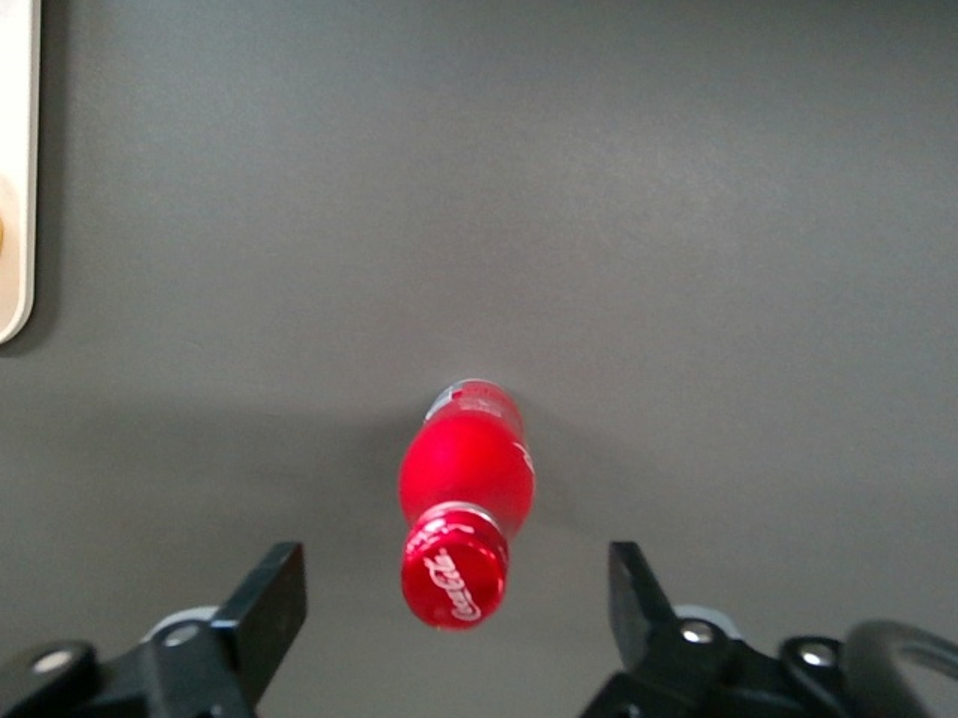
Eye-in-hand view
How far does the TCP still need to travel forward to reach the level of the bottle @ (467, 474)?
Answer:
25mm
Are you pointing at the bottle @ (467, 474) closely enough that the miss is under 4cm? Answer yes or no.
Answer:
Yes
